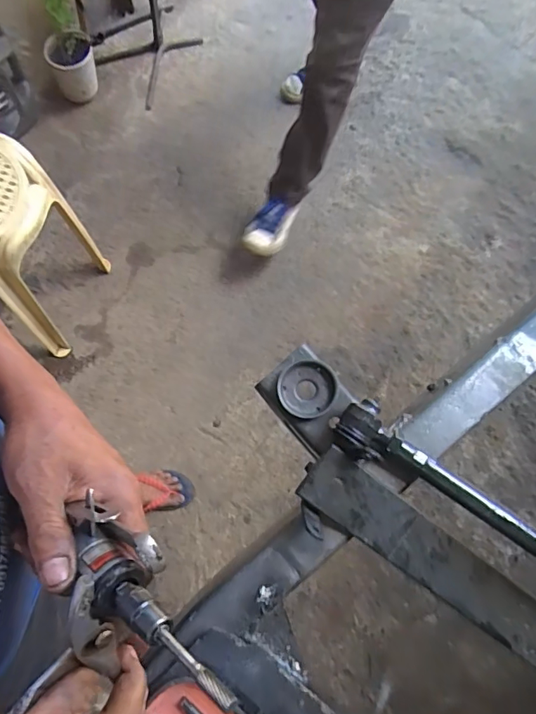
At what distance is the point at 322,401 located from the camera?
60.2cm

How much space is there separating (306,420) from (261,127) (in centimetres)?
123.4

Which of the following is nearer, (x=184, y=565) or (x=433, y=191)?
(x=184, y=565)

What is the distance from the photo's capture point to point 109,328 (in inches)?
53.13

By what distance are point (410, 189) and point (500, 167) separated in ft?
0.930

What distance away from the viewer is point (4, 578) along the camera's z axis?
28.2cm

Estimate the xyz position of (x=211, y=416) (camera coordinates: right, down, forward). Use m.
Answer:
(-0.153, 0.159, 1.280)

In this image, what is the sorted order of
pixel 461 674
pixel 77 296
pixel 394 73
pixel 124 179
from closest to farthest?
pixel 461 674, pixel 77 296, pixel 124 179, pixel 394 73

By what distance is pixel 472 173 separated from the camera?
1.605 meters

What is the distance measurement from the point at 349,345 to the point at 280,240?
0.330m

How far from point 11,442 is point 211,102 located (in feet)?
5.094

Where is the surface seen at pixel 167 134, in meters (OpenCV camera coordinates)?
(-0.310, -0.652, 1.540)

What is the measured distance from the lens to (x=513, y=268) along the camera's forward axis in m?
1.496

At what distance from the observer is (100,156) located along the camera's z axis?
59.24 inches

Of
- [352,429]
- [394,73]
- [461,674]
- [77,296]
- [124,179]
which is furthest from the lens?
[394,73]

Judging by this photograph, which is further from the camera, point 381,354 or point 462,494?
point 381,354

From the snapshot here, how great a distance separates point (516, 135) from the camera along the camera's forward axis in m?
1.678

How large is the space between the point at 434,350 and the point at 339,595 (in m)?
0.680

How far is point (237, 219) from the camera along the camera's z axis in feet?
4.808

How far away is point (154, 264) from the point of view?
1.405 meters

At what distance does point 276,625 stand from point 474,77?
1.719 meters

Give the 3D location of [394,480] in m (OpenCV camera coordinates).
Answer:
(0.145, 0.148, 0.585)
